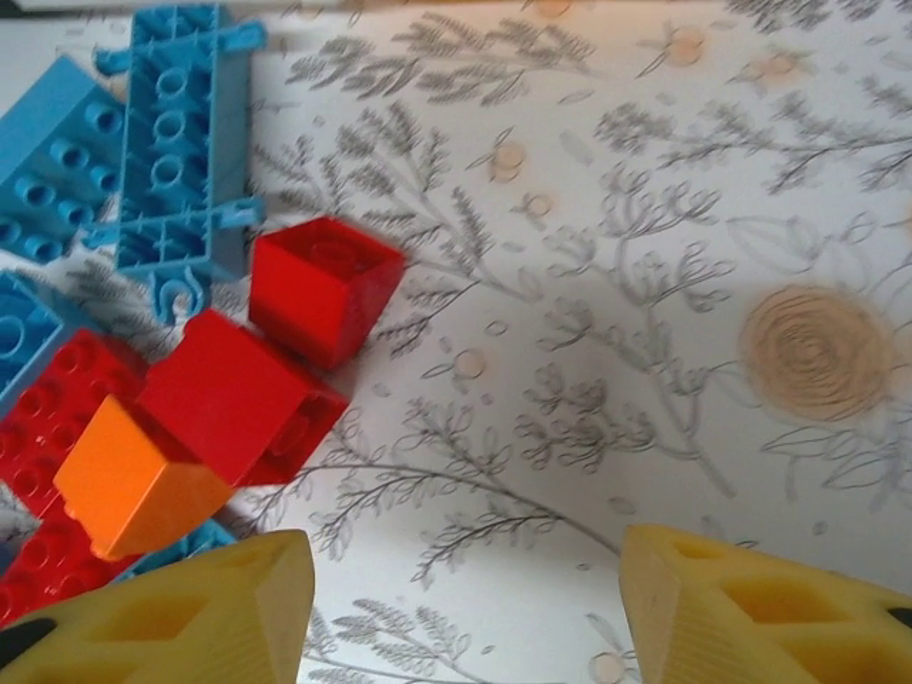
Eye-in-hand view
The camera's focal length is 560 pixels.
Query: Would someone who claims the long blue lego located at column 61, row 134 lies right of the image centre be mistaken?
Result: yes
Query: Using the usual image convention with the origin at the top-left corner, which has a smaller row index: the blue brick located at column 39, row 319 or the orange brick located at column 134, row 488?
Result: the blue brick
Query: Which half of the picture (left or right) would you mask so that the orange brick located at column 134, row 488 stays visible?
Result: right
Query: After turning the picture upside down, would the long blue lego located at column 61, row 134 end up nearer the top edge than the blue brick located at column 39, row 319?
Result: no
